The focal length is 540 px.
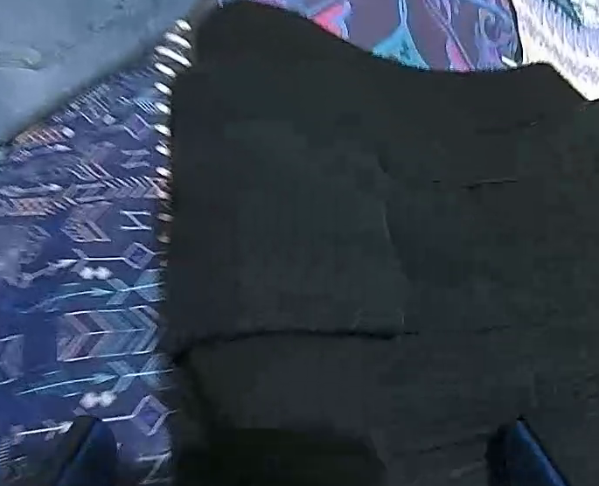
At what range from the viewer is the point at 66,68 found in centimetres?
25.3

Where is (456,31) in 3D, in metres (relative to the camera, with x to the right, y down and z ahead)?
(0.085, -0.116, 0.269)

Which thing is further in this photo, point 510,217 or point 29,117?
point 29,117

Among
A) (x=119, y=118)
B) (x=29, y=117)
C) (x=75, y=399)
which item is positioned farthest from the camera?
(x=29, y=117)

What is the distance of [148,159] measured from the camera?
0.604 feet

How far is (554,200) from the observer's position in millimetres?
159

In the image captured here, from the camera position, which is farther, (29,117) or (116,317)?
(29,117)

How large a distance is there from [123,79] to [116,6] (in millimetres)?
81

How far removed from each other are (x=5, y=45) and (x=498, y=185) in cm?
26.7

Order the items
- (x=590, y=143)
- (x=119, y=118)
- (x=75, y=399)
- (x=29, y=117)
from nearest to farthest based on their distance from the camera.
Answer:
(x=75, y=399) < (x=590, y=143) < (x=119, y=118) < (x=29, y=117)

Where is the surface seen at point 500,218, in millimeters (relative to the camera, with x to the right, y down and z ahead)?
(59, -8, 151)

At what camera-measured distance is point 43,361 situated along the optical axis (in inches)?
5.58

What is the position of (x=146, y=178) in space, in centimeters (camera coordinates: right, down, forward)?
(-5.2, -2.2, 17.8)

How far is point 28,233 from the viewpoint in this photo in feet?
0.573

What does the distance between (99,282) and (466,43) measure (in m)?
0.227

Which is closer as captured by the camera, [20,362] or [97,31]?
[20,362]

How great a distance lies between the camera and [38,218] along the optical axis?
0.582 feet

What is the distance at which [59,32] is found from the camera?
10.48 inches

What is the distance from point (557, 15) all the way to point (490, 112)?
0.951 ft

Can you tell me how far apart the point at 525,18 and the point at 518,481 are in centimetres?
32.3

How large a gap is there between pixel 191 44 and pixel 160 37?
26 mm

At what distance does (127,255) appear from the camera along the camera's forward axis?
0.158 metres

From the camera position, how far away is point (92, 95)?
9.10 inches
